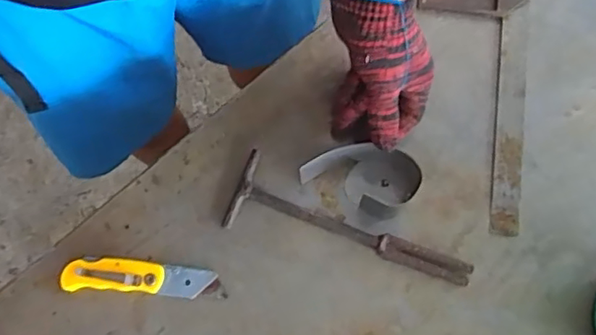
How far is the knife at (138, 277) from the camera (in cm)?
50.8
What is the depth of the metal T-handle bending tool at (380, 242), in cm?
51.8
